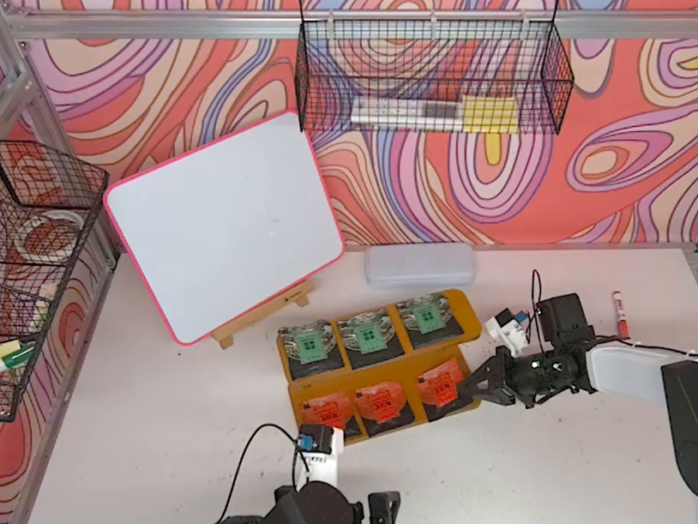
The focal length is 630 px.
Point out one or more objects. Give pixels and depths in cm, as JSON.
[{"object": "tape roll in basket", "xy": [56, 235], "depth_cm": 88.6}, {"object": "wooden whiteboard easel stand", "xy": [225, 337], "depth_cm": 104.2}, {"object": "white plastic pencil case", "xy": [400, 265], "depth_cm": 120.7}, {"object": "pink framed whiteboard", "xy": [196, 224], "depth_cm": 91.4}, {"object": "yellow sticky notes block", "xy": [477, 111], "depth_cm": 93.0}]
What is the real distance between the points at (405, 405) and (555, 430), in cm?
23.8
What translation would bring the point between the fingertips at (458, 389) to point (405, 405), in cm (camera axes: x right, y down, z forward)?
-8.2, 2.6, 1.6
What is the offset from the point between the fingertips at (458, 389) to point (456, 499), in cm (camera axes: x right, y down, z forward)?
-1.1, 15.0, -6.8
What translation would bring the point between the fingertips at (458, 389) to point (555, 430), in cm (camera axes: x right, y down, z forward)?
15.3, 6.4, 0.8
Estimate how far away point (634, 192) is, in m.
1.173
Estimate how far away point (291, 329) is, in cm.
90.8
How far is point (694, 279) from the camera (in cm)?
119.7
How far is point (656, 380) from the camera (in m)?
0.645
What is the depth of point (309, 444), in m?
0.668
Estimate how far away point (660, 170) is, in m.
1.141
